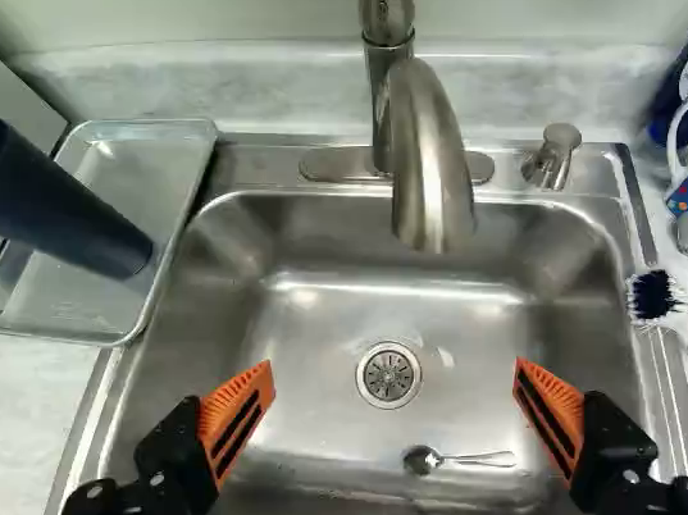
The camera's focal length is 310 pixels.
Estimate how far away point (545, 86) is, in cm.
37.9
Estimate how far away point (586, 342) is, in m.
0.396
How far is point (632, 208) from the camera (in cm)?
38.1
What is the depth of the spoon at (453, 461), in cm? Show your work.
True span ≈ 17.1 cm
Edges: (404, 461), (515, 461)
Span in pixels = 515 − 404 = 111 px
Depth = focal length × true span / span in pixels = 310 × 17.1 / 111 = 47.8 cm
